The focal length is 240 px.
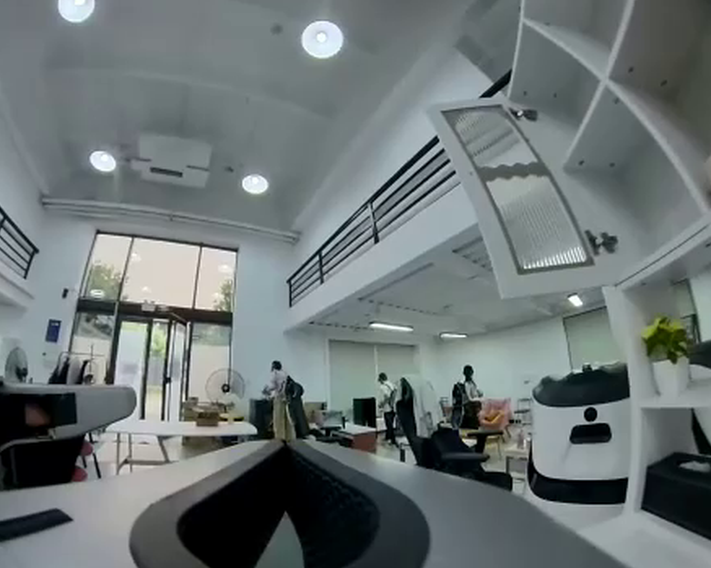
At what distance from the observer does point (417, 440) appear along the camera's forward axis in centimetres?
134.3

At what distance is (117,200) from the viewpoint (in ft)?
13.011

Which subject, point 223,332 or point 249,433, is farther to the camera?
point 223,332

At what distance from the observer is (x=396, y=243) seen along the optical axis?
10.070ft

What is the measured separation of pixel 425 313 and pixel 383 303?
123.9cm

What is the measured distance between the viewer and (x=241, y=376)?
4.429 meters

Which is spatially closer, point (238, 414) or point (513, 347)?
point (238, 414)

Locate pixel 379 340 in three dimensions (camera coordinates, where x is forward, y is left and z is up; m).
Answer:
(6.908, -0.714, -1.580)

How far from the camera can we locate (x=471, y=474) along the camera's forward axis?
1236 mm

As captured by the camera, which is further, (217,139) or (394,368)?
(394,368)

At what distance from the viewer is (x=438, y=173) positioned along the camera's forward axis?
289.0 centimetres

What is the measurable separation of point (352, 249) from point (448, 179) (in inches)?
69.61

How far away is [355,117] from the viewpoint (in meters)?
4.279

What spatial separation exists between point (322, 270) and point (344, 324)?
5.751ft

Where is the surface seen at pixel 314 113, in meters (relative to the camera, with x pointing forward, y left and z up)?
(4.204, 0.601, 3.214)

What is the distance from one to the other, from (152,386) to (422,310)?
18.503ft

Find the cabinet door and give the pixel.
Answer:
(526,197)

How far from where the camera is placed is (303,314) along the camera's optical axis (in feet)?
16.171
